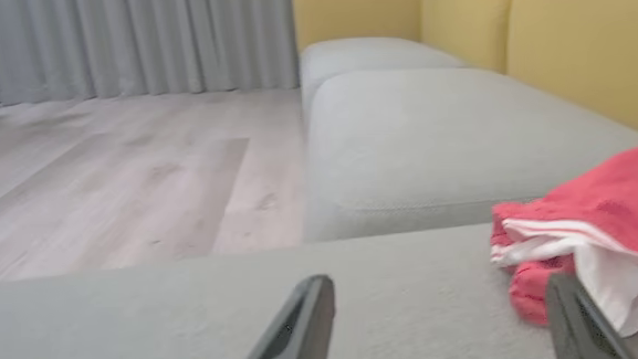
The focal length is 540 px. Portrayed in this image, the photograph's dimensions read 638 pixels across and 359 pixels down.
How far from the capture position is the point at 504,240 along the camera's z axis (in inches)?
13.69

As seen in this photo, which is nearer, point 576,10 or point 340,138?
point 340,138

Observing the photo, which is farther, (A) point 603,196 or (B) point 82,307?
(B) point 82,307

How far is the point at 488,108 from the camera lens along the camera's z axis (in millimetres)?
976

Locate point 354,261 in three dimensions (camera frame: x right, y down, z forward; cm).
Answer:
(2.7, 6.1, 40.7)

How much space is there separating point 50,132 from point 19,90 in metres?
1.070

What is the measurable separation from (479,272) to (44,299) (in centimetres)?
29.9

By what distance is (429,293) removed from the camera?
339mm

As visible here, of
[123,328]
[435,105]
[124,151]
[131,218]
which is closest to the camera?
[123,328]

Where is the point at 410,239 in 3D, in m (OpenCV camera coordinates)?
(0.074, 0.048, 0.434)

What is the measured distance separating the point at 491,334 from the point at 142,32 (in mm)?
3693

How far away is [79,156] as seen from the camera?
237.2 centimetres

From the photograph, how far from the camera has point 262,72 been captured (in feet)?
12.315

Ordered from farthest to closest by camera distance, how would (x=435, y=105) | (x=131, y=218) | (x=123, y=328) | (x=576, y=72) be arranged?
(x=131, y=218) → (x=576, y=72) → (x=435, y=105) → (x=123, y=328)

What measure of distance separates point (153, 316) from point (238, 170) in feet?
5.452

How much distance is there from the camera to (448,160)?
71.3 cm

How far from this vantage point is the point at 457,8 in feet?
6.903

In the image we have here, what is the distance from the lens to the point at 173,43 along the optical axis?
12.101 ft

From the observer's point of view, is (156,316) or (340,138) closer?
(156,316)

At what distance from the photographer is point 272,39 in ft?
12.140

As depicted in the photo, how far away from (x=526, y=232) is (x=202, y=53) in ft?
11.796

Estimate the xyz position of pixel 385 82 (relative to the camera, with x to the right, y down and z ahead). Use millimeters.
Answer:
(164, -233, 1335)

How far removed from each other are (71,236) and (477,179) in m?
1.234
